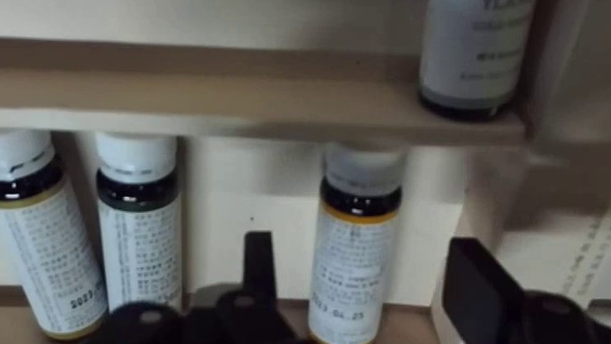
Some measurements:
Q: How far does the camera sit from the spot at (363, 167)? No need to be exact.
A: 0.17 metres.
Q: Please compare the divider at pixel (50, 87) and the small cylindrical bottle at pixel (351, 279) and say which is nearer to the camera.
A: The divider.
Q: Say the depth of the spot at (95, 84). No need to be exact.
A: 0.16 metres.
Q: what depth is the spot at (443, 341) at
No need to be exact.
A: 0.21 metres.
